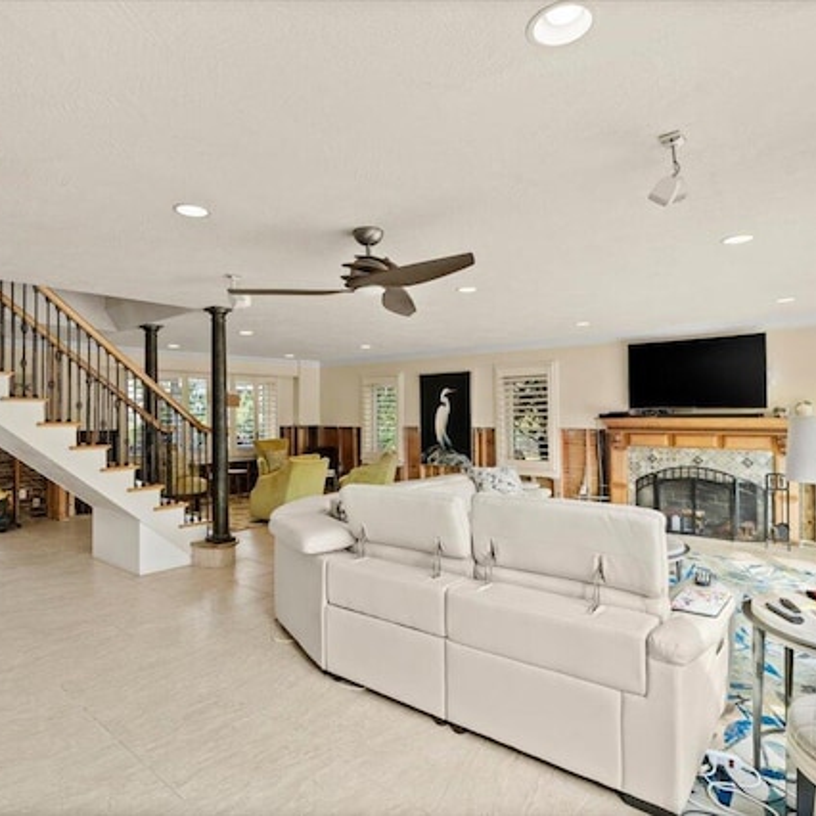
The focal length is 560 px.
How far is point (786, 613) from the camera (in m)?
2.318
